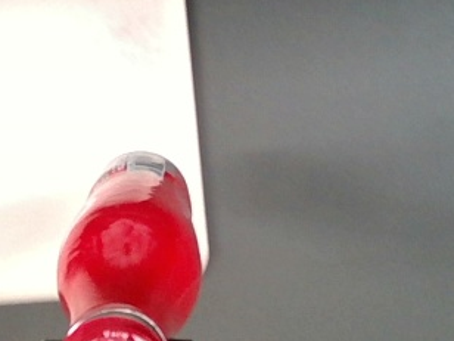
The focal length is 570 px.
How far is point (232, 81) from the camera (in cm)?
43.0
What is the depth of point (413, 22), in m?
0.414
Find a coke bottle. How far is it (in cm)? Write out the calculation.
Location: (130, 257)
Opposite edges: (59, 297), (195, 303)
Span in the image = √((195 − 59)² + (303 − 297)²) = 136 px
Real span ≈ 4.3 cm
Distance = focal length × real span ÷ span in the image = 570 × 4.3 ÷ 136 = 18.0 cm
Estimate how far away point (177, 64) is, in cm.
42.6
